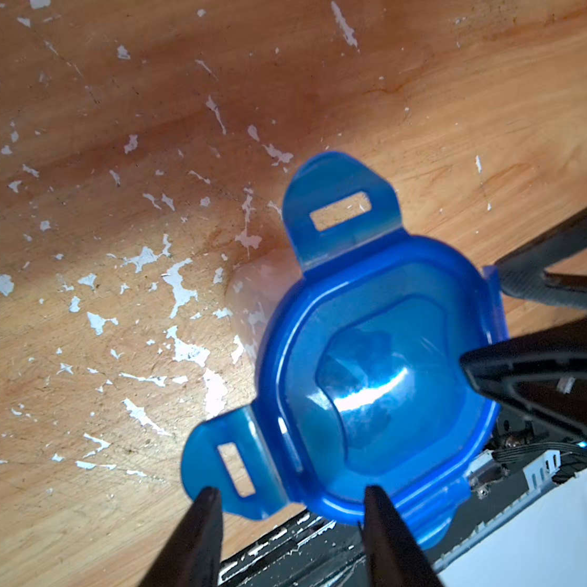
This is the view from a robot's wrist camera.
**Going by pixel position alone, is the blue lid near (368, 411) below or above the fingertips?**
above

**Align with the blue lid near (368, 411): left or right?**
right

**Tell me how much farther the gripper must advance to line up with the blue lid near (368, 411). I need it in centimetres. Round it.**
around 2 centimetres

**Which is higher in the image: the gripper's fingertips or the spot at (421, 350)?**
the spot at (421, 350)

